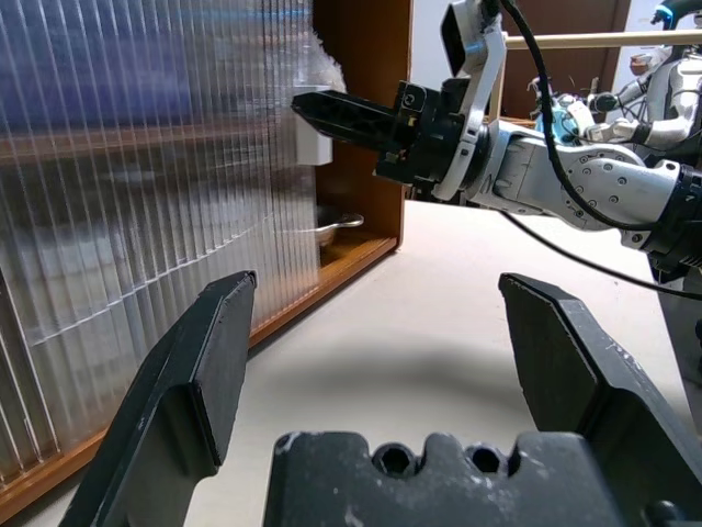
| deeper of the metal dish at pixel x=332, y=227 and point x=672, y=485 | metal dish at pixel x=332, y=227 |
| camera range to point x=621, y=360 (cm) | 7.1 |
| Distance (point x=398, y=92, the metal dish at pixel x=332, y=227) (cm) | 23.5 |
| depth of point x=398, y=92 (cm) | 27.7 |
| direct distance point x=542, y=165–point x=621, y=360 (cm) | 23.8 |
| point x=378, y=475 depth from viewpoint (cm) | 5.5 |
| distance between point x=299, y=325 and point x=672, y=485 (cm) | 30.7 |
